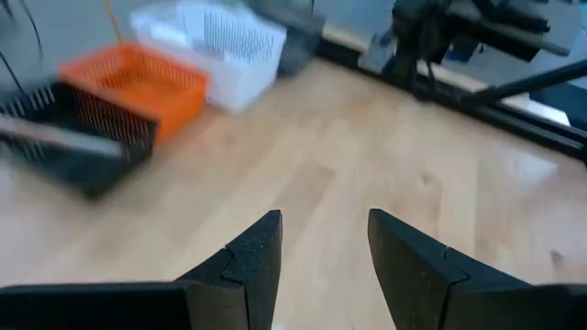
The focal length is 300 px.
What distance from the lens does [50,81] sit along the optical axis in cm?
34.6

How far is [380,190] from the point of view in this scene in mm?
391

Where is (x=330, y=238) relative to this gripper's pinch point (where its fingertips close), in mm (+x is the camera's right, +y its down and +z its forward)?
(28, 59, 219)

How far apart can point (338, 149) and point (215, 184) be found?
0.182 m

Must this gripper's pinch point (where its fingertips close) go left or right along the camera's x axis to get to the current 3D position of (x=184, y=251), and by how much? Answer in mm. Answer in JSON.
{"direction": "left", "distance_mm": 119}

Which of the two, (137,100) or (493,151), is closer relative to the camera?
(137,100)

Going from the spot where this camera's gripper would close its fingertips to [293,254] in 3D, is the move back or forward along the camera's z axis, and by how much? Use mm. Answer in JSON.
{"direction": "forward", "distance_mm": 198}

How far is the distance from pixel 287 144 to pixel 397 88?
296mm

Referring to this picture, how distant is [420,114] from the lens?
53.7 centimetres

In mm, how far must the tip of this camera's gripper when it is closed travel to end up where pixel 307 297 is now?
200

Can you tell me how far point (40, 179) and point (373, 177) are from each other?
393 millimetres

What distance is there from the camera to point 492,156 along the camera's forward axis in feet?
1.593

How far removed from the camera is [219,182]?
0.356m

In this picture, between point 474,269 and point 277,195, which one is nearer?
point 474,269

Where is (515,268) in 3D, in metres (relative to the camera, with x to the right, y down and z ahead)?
(0.255, 0.116, 0.340)

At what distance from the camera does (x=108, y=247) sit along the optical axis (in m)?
0.281

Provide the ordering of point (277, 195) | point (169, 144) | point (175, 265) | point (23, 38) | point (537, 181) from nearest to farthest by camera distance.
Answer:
point (175, 265) → point (277, 195) → point (169, 144) → point (537, 181) → point (23, 38)

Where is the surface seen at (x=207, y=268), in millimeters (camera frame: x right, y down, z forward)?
(-19, 22, 64)

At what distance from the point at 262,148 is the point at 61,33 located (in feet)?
8.207

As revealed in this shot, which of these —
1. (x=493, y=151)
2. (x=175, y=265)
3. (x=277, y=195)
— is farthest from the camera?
(x=493, y=151)

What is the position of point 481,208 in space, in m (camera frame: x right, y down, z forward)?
(0.250, 0.055, 0.398)

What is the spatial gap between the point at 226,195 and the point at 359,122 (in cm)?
25.6

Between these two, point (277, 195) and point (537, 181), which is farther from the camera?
point (537, 181)

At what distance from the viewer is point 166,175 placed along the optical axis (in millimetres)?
350

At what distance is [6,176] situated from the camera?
0.314 m

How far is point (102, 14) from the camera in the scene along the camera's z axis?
2373mm

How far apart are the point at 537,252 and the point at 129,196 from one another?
1.590 ft
